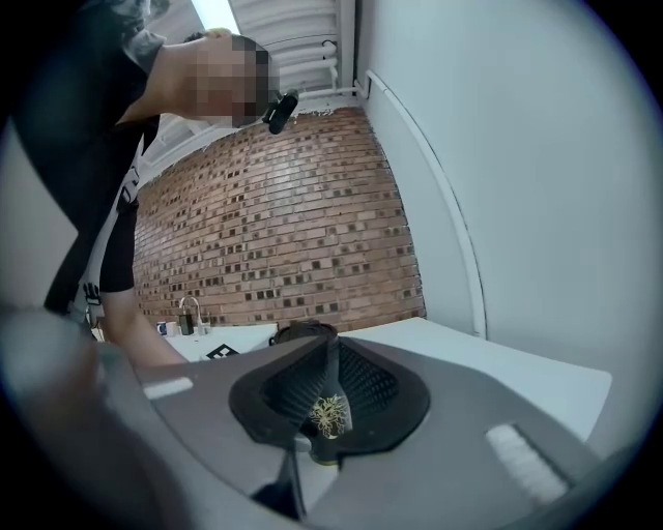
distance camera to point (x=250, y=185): 94cm
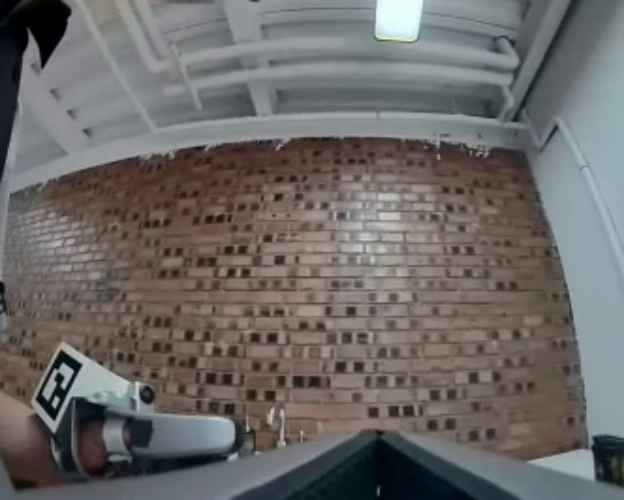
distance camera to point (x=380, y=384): 101cm
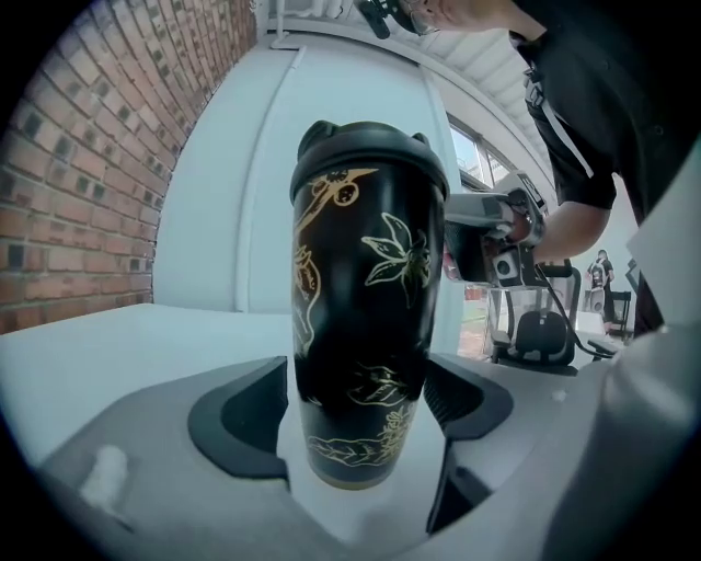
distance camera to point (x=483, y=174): 132cm
